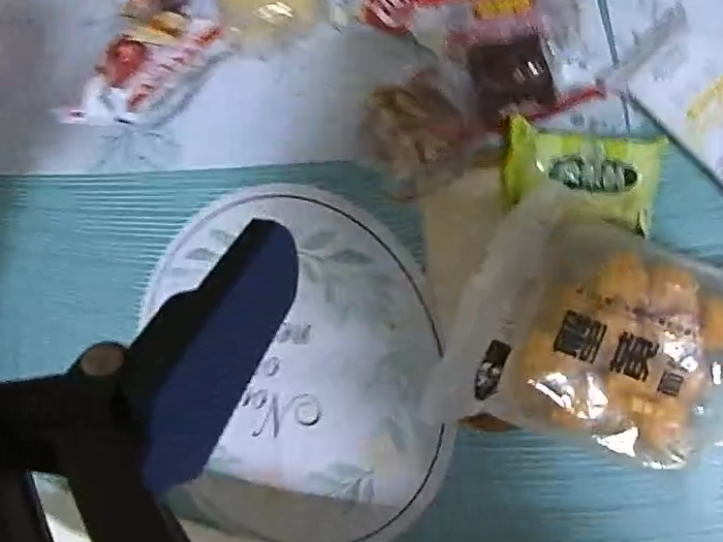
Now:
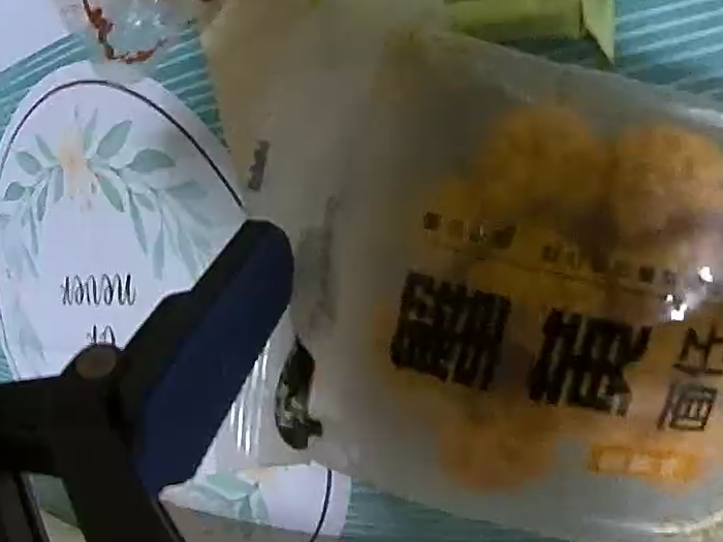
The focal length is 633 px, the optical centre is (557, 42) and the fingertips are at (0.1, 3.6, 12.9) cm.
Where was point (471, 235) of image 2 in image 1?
[595, 298]
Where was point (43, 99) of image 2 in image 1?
[253, 199]
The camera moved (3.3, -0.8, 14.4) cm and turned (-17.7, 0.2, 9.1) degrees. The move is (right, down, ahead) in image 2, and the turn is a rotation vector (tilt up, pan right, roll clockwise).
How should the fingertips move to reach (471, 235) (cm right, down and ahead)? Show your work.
Match in image 1: (595, 298)
Lens distortion: too large to triangulate
Depth ≈ 8.7 cm
Right of the camera = (x − centre x) × depth / focal length = (471 − 557) × 8.7 / 633 = -1.2 cm
Down from the camera = (y − centre y) × depth / focal length = (235 − 42) × 8.7 / 633 = 2.7 cm
From the fingertips = (right, down, depth) − fingertips = (-1.2, 2.7, 8.7) − (0.1, 3.6, 12.9) = (-1.3, -0.9, -4.2) cm
If I closed now, would that point be between the fingertips? no
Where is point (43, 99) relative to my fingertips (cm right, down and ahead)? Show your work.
Match in image 1: (253, 199)
Lens distortion: too large to triangulate
Depth ≈ 17.8 cm
Right of the camera ≈ -19.2 cm
Down from the camera ≈ 2.1 cm
From the fingertips = (right, down, depth) − fingertips = (-19.2, 2.1, 17.8) − (0.1, 3.6, 12.9) = (-19.3, -1.5, 4.9) cm
If I closed now, would that point be between the fingertips? no
